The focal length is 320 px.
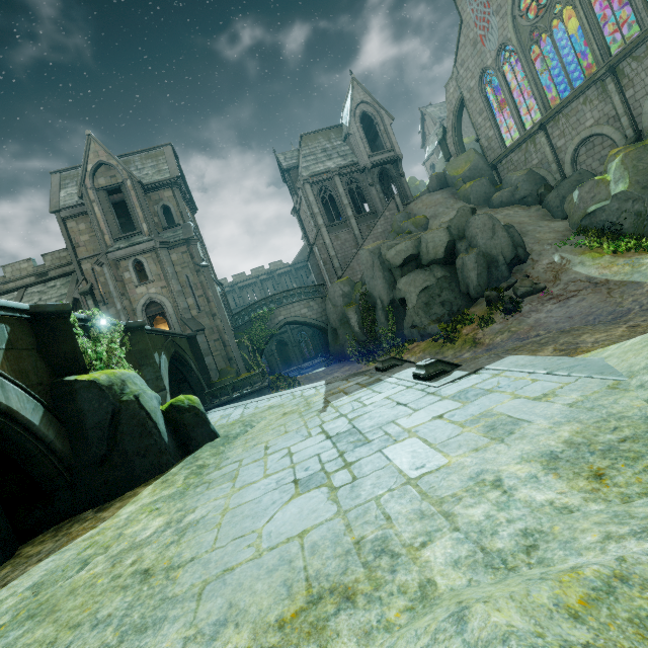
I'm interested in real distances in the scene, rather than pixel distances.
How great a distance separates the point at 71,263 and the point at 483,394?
107ft

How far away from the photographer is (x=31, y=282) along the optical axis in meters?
26.3

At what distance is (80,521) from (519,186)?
30974 millimetres

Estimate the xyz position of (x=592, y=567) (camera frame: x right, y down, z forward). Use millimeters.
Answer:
(1405, 1273, 1693)

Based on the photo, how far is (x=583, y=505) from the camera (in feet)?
8.05

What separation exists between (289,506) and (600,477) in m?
3.25

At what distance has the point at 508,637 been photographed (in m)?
1.37

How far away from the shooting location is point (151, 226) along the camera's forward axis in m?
24.6

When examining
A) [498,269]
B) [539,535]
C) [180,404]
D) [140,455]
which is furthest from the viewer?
[498,269]

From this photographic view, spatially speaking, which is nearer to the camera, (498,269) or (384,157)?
(498,269)

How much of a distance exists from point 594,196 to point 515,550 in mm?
22284

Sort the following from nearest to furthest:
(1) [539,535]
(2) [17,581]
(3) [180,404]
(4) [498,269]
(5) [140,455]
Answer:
(1) [539,535], (2) [17,581], (5) [140,455], (3) [180,404], (4) [498,269]

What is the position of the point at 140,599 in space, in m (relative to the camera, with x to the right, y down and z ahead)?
(-1.90, 2.85, 3.34)

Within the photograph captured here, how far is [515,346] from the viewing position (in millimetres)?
11133

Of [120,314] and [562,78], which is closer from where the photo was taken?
[120,314]

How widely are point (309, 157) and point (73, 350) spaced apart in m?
32.9

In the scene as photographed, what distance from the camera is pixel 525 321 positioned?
49.2 ft

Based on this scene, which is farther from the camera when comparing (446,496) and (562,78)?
(562,78)

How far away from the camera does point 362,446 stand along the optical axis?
515cm

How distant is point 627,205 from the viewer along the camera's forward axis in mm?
16328

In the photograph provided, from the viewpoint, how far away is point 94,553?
4.80 metres

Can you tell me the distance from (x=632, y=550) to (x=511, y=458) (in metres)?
1.62

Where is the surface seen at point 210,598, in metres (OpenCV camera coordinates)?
(-1.04, 2.52, 2.97)
